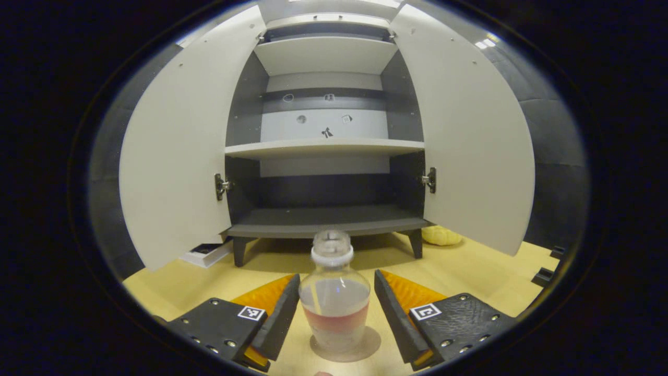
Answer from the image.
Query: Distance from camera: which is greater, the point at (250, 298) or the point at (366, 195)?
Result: The point at (366, 195)
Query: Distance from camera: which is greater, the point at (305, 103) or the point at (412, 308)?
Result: The point at (305, 103)
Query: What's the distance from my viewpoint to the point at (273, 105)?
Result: 48.0cm
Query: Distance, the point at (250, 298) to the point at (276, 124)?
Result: 54.6cm
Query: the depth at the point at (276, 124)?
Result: 49.3cm
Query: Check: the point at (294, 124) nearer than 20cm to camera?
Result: No
